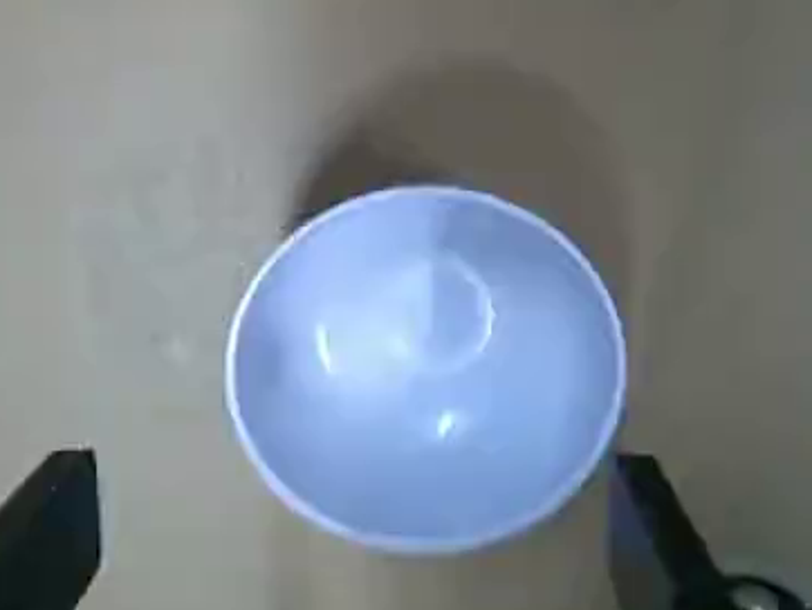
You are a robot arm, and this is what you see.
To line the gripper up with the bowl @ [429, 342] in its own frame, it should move 1 centimeter right and 3 centimeters down.
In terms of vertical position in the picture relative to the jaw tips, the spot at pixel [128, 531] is further down.
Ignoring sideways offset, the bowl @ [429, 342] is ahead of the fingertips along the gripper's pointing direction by 18 centimeters.
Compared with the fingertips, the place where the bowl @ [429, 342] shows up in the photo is higher.
